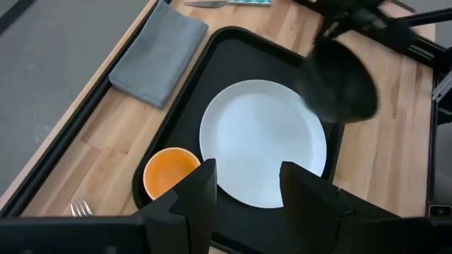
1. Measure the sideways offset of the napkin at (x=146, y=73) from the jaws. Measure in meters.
Estimate: 0.178 m left.
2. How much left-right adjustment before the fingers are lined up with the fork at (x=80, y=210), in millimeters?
Estimate: 256 mm left.
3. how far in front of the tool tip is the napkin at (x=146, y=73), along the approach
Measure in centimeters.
38.0 cm or so.
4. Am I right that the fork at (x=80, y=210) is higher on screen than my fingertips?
No.
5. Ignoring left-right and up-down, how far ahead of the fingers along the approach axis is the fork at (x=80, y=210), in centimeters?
The fork at (x=80, y=210): 21.0 cm.
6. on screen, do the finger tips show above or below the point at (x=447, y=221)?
In the picture, the finger tips are above the point at (x=447, y=221).
